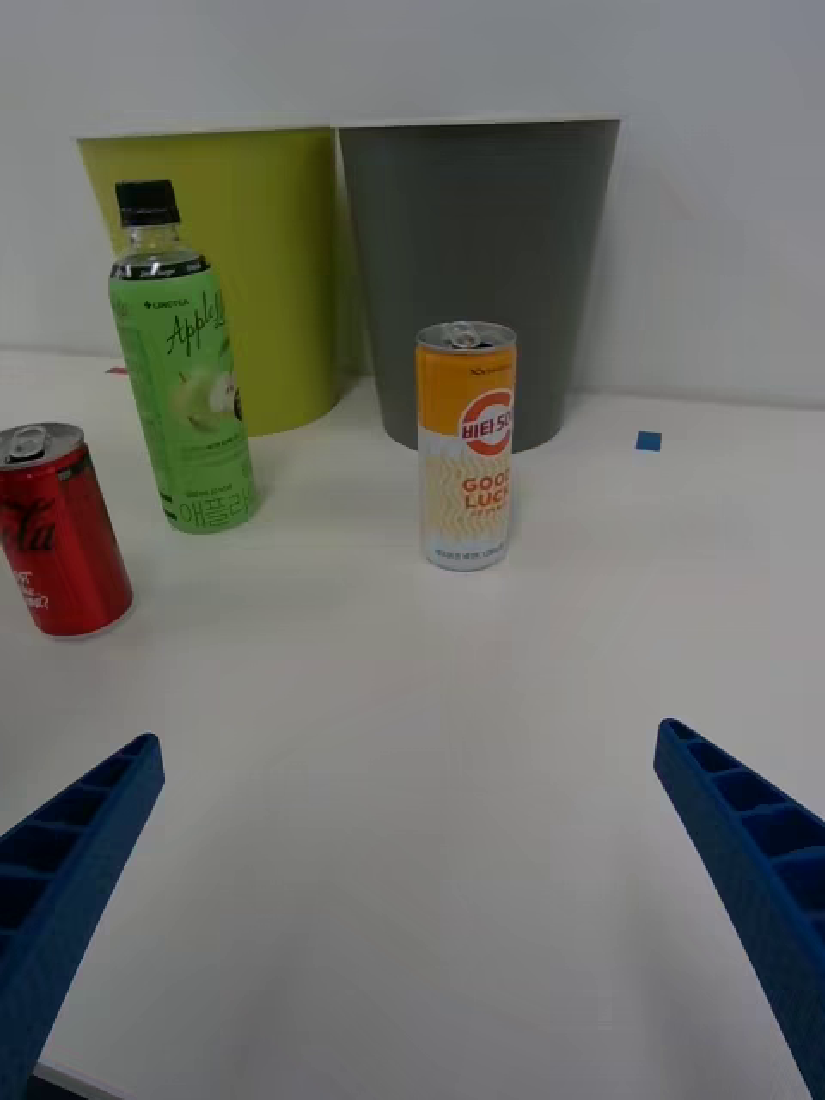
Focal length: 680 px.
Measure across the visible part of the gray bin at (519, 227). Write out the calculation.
Real span ~ 16.5 cm
Edge pixels: (363, 289), (587, 284)
Span in the image = sqrt((587 - 363)**2 + (289 - 284)**2) = 224 px
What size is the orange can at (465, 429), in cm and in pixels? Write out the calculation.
Real span ~ 13.9 cm
Edge pixels: (465, 322), (465, 569)
Span in the image = 569 - 322 = 247 px
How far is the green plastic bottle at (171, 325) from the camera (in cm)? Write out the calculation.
Real span ~ 20.4 cm
Edge pixels: (138, 182), (220, 528)
Span in the image = sqrt((220 - 138)**2 + (528 - 182)**2) = 356 px
Distance = focal length * real span / span in the image = 680 * 20.4 / 356 = 39.0 cm
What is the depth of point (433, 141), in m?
0.402
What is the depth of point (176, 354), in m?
0.384
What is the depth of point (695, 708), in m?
0.307
